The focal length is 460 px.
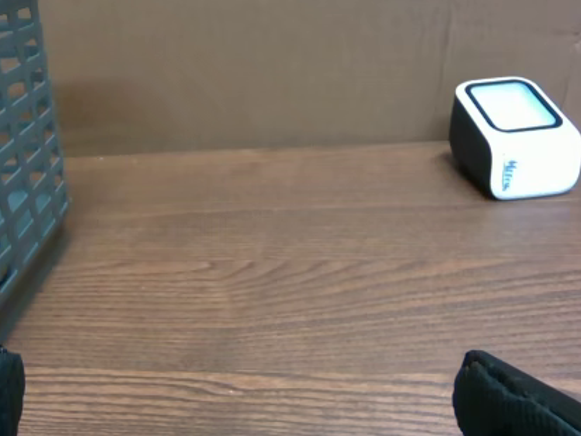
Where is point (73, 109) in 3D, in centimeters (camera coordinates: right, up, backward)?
(-31.0, 15.6, -61.7)

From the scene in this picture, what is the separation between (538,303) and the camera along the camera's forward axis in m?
0.357

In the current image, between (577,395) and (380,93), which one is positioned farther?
(380,93)

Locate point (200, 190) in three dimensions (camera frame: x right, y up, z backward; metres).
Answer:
(-0.106, 0.032, -0.525)

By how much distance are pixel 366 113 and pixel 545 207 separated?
24.0 centimetres

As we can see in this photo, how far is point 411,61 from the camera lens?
578 mm

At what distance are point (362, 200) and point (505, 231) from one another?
0.134 meters

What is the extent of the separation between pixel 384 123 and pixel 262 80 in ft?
0.560

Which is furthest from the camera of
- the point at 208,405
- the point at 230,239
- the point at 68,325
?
the point at 230,239

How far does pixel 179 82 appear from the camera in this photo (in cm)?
59.6

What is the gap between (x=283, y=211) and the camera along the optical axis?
0.478 metres

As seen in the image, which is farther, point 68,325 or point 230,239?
point 230,239

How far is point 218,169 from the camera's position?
0.573 m

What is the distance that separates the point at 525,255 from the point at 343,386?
209 mm

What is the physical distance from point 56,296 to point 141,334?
0.096m

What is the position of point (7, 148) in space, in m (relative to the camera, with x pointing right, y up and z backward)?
(-0.197, 0.049, -0.295)

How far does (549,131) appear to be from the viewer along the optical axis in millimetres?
468

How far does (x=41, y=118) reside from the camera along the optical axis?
0.345 m

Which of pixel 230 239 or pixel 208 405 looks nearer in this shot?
pixel 208 405

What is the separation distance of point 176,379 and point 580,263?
0.328 m

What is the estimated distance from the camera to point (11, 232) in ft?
1.007

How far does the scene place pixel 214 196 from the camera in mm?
513

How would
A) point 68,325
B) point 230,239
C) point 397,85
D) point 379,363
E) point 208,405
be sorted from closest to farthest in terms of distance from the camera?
point 208,405 → point 379,363 → point 68,325 → point 230,239 → point 397,85
